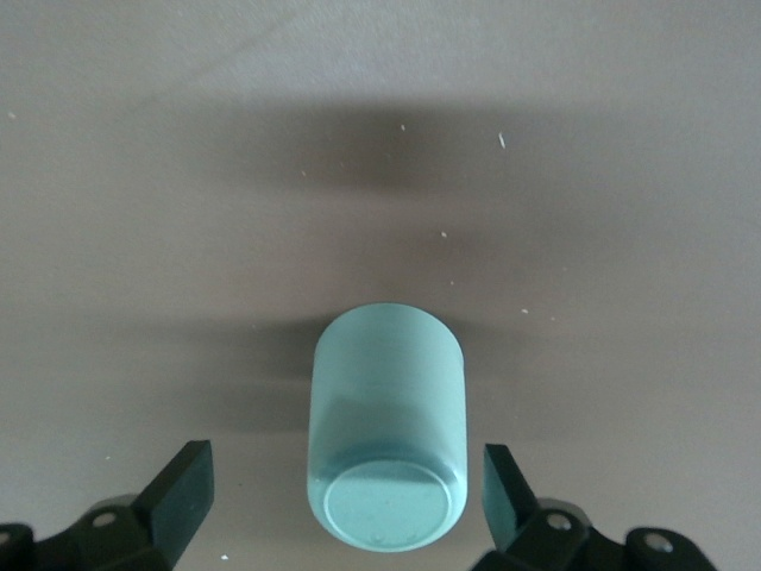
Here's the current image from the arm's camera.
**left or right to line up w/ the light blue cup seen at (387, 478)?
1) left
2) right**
2

